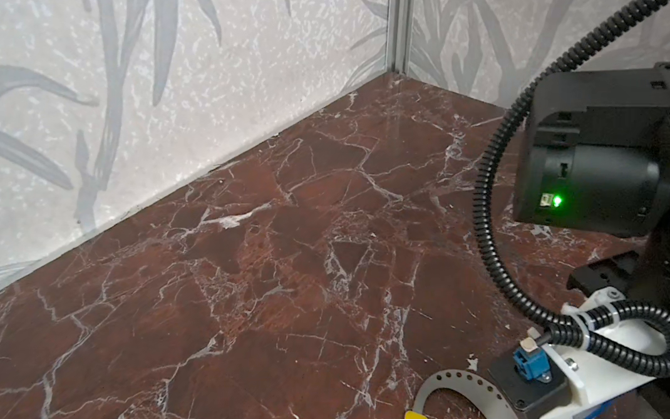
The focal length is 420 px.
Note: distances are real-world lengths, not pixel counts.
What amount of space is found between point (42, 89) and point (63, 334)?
0.765ft

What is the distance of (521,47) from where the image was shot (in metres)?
0.70

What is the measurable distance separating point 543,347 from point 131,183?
0.49 metres

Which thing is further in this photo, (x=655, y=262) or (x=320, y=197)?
(x=320, y=197)

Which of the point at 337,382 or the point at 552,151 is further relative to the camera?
the point at 337,382

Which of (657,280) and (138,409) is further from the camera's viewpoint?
(138,409)

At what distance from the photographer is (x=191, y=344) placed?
36.2 centimetres

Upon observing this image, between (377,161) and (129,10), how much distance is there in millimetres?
333

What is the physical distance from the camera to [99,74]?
1.507ft

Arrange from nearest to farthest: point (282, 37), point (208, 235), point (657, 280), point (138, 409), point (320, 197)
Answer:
1. point (657, 280)
2. point (138, 409)
3. point (208, 235)
4. point (320, 197)
5. point (282, 37)

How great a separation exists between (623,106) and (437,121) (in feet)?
1.51

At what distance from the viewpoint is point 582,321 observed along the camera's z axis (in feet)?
0.73

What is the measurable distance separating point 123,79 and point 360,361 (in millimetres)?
392

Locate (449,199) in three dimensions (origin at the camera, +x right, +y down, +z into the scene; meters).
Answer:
(0.132, -0.009, 0.507)

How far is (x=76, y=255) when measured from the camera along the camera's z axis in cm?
44.7

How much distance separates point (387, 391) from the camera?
32.9cm

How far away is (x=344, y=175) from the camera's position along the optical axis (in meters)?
0.55

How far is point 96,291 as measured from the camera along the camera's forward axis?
408 mm

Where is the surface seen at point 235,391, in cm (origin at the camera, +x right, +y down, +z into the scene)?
(-8.1, 13.9, 32.8)

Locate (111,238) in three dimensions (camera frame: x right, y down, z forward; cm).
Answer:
(-25.8, 3.3, 46.7)

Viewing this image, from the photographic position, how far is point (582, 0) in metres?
0.62

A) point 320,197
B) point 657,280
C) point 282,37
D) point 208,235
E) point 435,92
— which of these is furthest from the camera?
point 435,92

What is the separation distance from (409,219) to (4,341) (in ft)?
1.38
